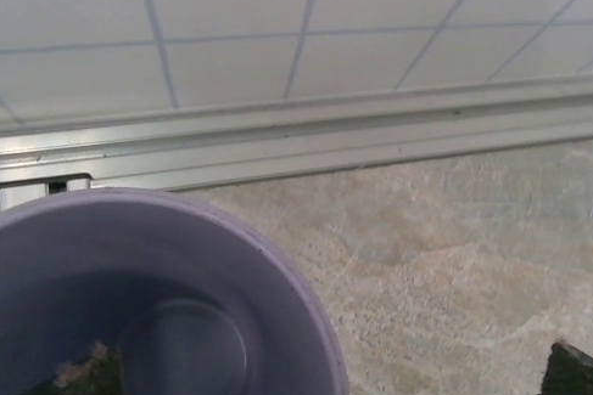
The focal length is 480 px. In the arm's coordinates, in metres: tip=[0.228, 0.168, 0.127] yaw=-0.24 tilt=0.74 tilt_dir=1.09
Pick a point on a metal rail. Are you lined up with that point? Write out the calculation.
Metal rail: at (305, 135)
Going straight down, the gripper lands at: (334, 372)
Gap right in the image ≈ 0.017 m, ignoring height (the point only appears left of the landing spot because of the viewpoint)
Gap up in the image ≈ 0.109 m
Image right, in the arm's axes = (cos(yaw), sin(yaw)) = (cos(-0.24), sin(-0.24)) = (0.971, -0.238)
Image up, in the arm's axes = (-sin(yaw), cos(yaw)) = (0.238, 0.971)
Move = gap right * image right + gap up * image up = 0.017 * (0.971, -0.238) + 0.109 * (0.238, 0.971) = (0.042, 0.102) m
Goal = tip + move = (0.228, 0.168) + (0.042, 0.102) = (0.270, 0.270) m
Distance to move = sqrt(0.042^2 + 0.102^2) = 0.110 m
Lined up (within 0.02 m)? 0.110 >= 0.02, so no
